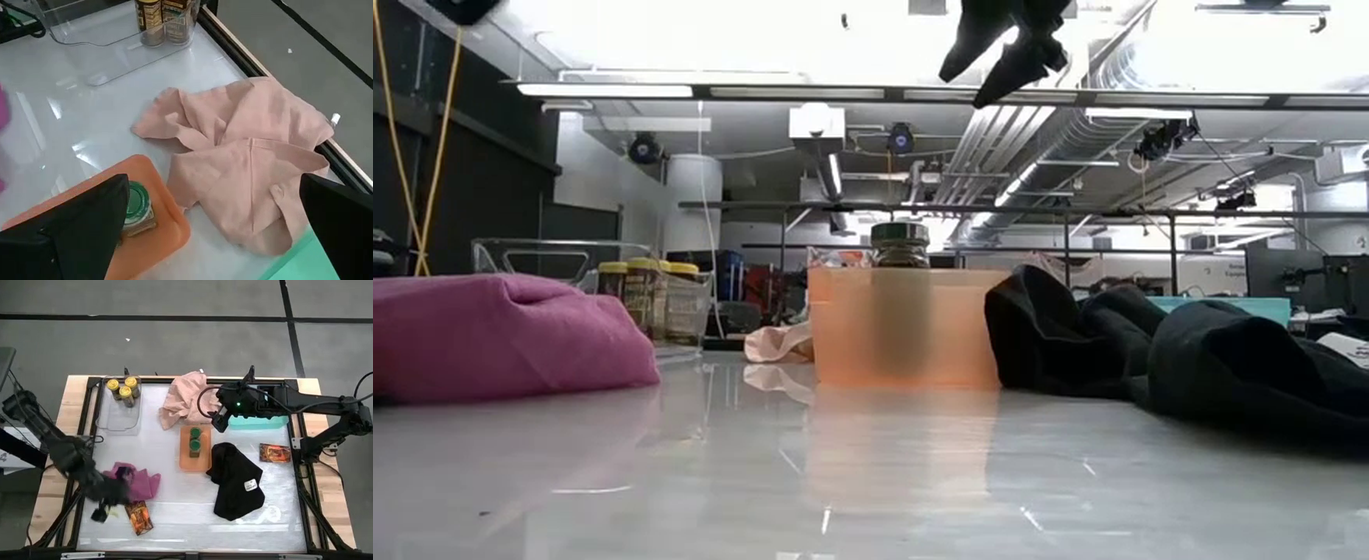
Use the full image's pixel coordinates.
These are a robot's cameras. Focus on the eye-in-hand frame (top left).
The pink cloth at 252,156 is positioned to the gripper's right.
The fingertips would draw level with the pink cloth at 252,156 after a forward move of 26.5 cm.
